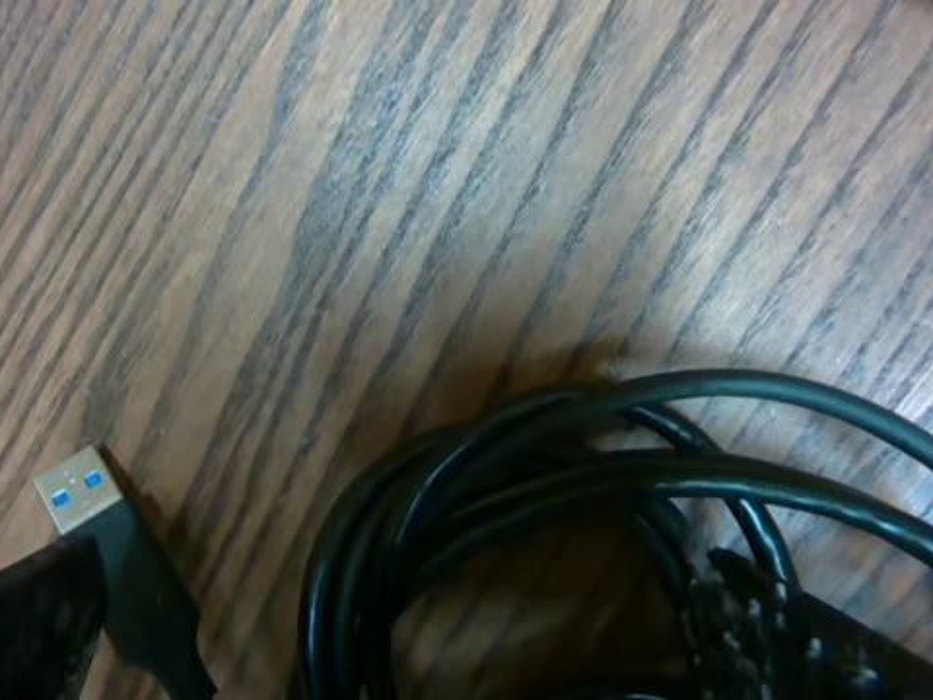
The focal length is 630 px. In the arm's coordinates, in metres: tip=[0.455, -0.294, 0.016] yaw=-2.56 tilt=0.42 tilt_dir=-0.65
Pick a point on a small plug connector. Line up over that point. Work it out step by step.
Small plug connector: pixel (154, 611)
Going straight down, the gripper lands at: (403, 570)
Gap right in the picture ≈ -0.045 m
Gap up in the picture ≈ -0.014 m
Picture right, in the arm's axes = (cos(yaw), sin(yaw)) = (cos(-2.56), sin(-2.56)) = (-0.836, -0.549)
Picture up, in the arm's axes = (-sin(yaw), cos(yaw)) = (0.549, -0.836)
Move = gap right × picture right + gap up × picture up = -0.045 × (-0.836, -0.549) + (-0.014) × (0.549, -0.836) = (0.030, 0.036) m
Target = tip + move = (0.455, -0.294) + (0.030, 0.036) = (0.485, -0.258) m
Distance to move = √(0.030² + 0.036²) = 0.047 m
Lined up already (within 0.02 m)? 0.047 ≥ 0.02, so no
